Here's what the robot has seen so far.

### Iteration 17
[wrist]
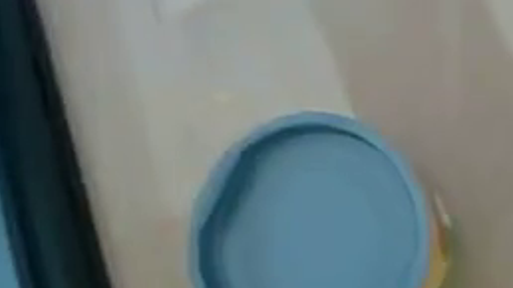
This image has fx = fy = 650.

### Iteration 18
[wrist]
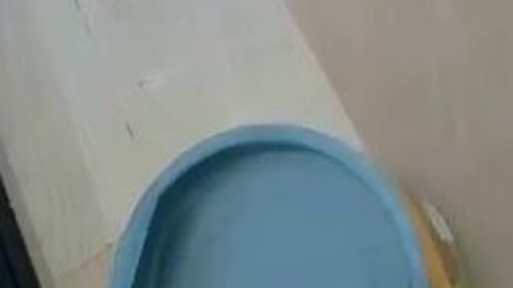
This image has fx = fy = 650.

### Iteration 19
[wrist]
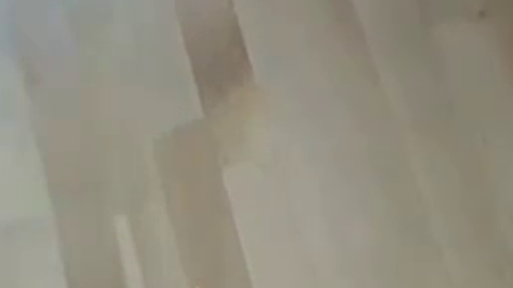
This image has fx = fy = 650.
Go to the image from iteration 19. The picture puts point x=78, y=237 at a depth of 52.6 centimeters.
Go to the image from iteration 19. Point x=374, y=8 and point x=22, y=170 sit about 31.6 centimeters from each other.
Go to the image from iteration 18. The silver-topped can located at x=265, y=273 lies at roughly 12.1 centimeters from the camera.
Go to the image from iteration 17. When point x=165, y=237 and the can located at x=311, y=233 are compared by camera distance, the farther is point x=165, y=237.
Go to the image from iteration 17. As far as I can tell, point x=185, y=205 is 21.5 centimeters from the camera.
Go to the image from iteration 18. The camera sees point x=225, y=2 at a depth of 17.1 centimeters.
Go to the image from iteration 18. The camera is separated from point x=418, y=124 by 13.8 centimeters.
